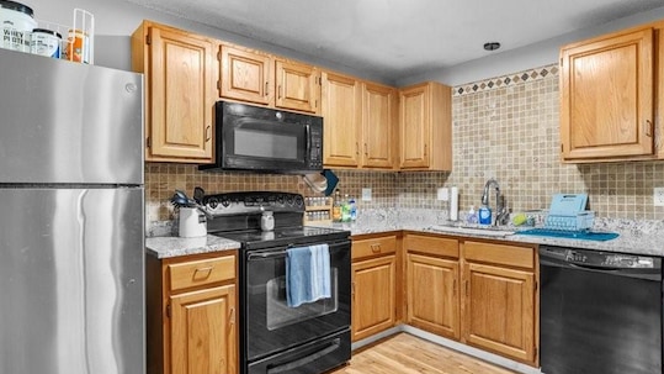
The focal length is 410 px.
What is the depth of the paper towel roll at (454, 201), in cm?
354.7
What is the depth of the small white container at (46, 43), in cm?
159.9
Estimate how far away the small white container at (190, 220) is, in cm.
243.4
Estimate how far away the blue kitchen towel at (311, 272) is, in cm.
243.9
